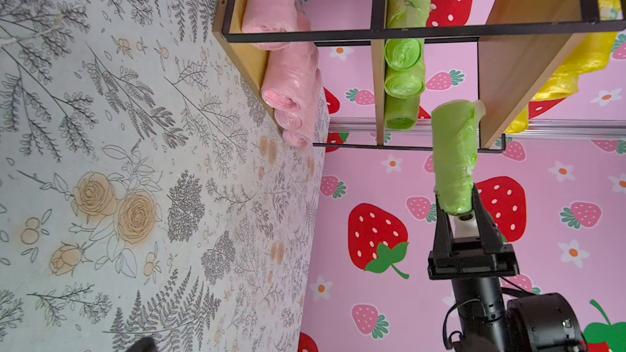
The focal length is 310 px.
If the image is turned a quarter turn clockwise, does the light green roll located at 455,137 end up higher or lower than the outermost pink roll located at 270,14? lower
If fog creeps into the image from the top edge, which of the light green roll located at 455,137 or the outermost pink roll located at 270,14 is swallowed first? the outermost pink roll
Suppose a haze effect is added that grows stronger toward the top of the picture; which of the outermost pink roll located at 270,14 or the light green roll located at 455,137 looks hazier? the outermost pink roll
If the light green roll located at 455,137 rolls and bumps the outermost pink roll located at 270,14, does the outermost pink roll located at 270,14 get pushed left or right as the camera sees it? left
